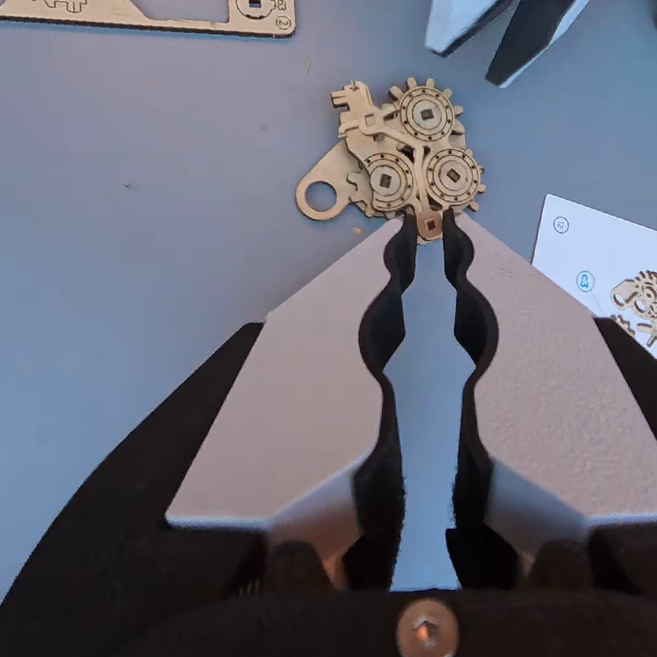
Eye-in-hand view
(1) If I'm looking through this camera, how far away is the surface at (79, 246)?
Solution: 17.1 cm
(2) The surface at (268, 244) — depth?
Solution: 17.5 cm
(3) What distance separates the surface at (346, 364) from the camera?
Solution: 8.9 cm
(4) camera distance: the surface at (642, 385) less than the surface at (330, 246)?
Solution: yes
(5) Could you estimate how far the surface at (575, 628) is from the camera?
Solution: 5.0 cm
